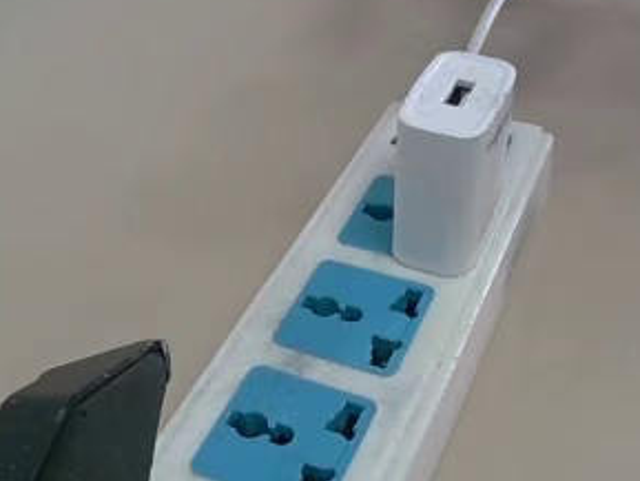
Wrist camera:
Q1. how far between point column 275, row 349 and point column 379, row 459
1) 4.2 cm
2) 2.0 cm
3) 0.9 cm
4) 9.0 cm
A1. 1) 4.2 cm

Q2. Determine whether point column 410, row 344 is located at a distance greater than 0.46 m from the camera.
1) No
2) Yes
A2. 1) No

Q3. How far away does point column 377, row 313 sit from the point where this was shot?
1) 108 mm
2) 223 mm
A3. 2) 223 mm

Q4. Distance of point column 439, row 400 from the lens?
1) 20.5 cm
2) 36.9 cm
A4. 1) 20.5 cm

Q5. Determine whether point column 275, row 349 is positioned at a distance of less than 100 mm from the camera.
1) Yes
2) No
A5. 2) No

